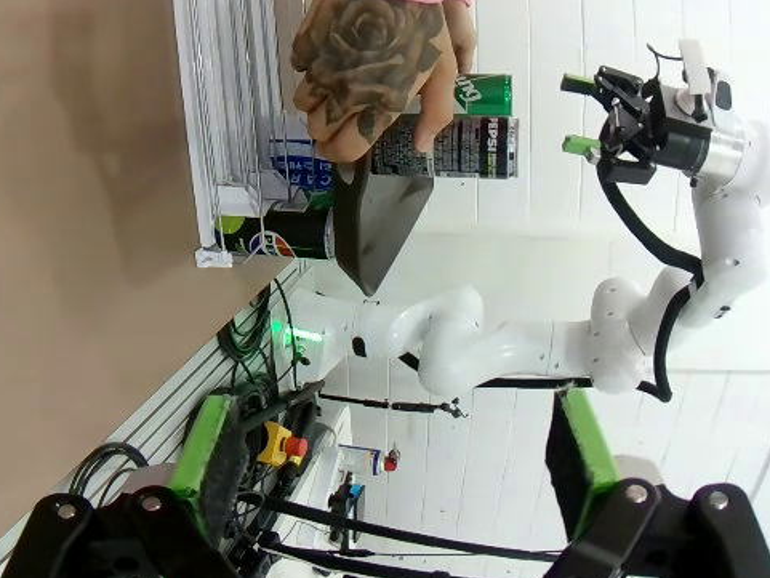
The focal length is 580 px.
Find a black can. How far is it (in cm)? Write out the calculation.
Location: (285, 232)
Opposite edges: (275, 255), (277, 209)
Apparent size = sqrt((277 - 275)**2 + (255 - 209)**2) = 46 px
Real size ~ 4.7 cm
Depth = focal length * real size / apparent size = 580 * 4.7 / 46 = 59.3 cm
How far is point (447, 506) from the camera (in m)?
2.459
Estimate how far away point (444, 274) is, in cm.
213.7
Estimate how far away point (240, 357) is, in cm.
98.6
